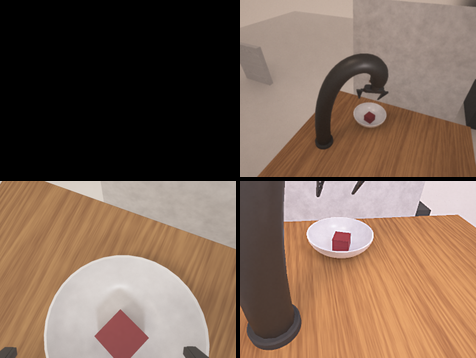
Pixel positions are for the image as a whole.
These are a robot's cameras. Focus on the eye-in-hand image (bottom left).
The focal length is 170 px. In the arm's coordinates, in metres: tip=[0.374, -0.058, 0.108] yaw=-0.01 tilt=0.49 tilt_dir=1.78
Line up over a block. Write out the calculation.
Block: at (121, 336)
Spot straight below the gripper: (111, 330)
Gap right in the picture ≈ 0.012 m
Gap up in the picture ≈ -0.007 m
Picture right, in the arm's axes = (cos(yaw), sin(yaw)) = (cos(-0.01), sin(-0.01)) = (1.000, -0.010)
Picture up, in the arm's axes = (-sin(yaw), cos(yaw)) = (0.010, 1.000)
Move = gap right × picture right + gap up × picture up = 0.012 × (1.000, -0.010) + (-0.007) × (0.010, 1.000) = (0.012, -0.007) m
Target = tip + move = (0.374, -0.058) + (0.012, -0.007) = (0.386, -0.065) m
Length of the move = √(0.012² + (-0.007)²) = 0.014 m
Already lined up (within 0.02 m)? 0.014 < 0.02, so yes
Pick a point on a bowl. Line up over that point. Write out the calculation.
Bowl: at (130, 294)
Spot straight below the gripper: (111, 330)
Gap right in the picture ≈ 0.028 m
Gap up in the picture ≈ 0.046 m
Picture right, in the arm's axes = (cos(yaw), sin(yaw)) = (cos(-0.01), sin(-0.01)) = (1.000, -0.010)
Picture up, in the arm's axes = (-sin(yaw), cos(yaw)) = (0.010, 1.000)
Move = gap right × picture right + gap up × picture up = 0.028 × (1.000, -0.010) + 0.046 × (0.010, 1.000) = (0.028, 0.046) m
Target = tip + move = (0.374, -0.058) + (0.028, 0.046) = (0.402, -0.012) m
Length of the move = √(0.028² + 0.046²) = 0.054 m
Already lined up (within 0.02 m)? 0.054 ≥ 0.02, so no
